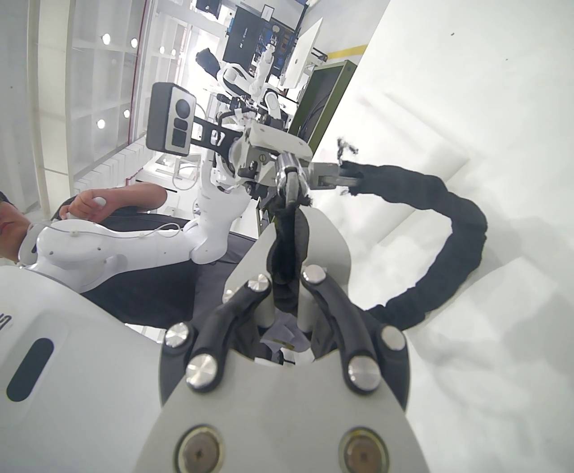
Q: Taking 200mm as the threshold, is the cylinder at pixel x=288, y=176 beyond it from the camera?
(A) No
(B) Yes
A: (A) No
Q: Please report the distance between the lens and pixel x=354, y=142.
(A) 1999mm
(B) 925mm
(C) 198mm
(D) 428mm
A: (D) 428mm
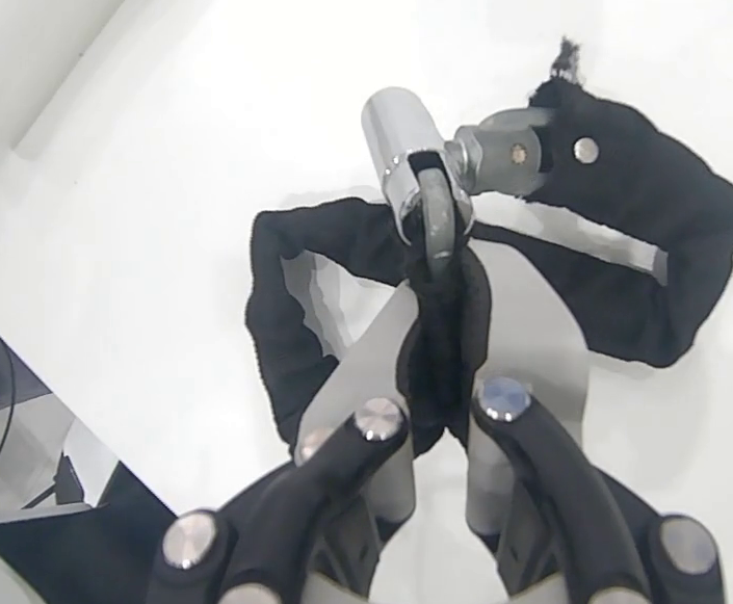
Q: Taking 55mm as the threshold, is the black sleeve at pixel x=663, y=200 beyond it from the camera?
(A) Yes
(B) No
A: (A) Yes
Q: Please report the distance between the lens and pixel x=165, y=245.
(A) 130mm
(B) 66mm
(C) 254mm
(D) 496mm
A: (C) 254mm
